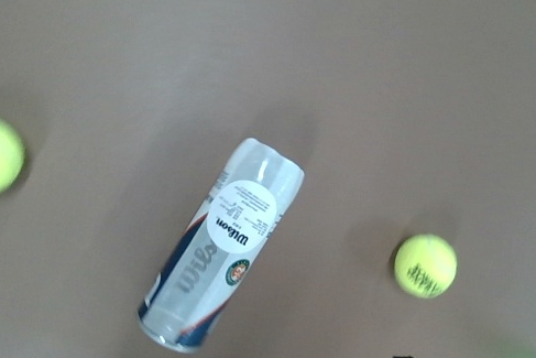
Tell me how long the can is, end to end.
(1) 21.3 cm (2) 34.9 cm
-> 1
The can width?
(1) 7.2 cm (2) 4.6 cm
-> 1
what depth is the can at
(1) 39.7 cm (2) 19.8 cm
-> 1
